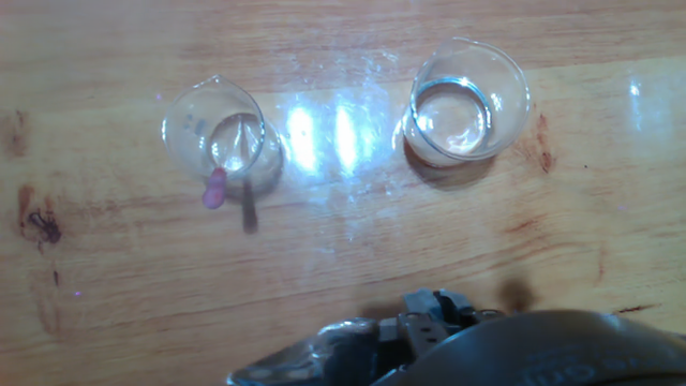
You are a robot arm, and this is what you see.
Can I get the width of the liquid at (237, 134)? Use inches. 1.7
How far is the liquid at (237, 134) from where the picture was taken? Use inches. 17.0
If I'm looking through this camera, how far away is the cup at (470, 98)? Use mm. 423
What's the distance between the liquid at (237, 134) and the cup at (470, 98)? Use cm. 20.7
